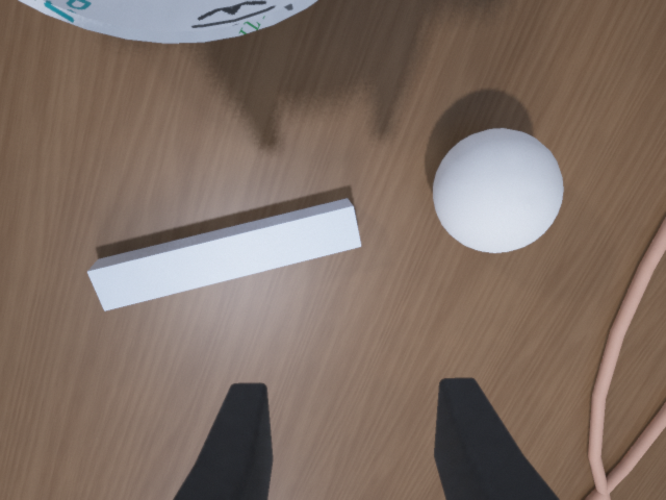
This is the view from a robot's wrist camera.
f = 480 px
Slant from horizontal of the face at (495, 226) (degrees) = 30
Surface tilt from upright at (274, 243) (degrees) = 90
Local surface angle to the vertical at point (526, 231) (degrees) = 64
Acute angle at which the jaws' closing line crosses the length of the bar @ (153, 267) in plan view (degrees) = 11
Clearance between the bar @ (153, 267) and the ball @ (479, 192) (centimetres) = 2.8
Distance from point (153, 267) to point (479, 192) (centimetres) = 11.3
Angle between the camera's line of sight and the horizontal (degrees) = 68
